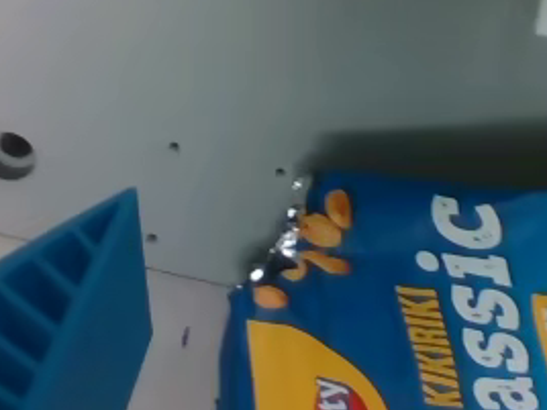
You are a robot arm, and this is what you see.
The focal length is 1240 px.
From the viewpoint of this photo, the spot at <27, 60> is 40.5 centimetres away.
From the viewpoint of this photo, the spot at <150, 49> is 40.0 centimetres away.
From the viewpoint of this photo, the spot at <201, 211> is 42.6 centimetres away.
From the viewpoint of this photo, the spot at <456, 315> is 39.0 centimetres away.
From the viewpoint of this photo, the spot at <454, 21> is 38.7 centimetres away.
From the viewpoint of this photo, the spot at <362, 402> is 41.6 centimetres away.
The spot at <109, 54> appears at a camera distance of 40.2 centimetres.
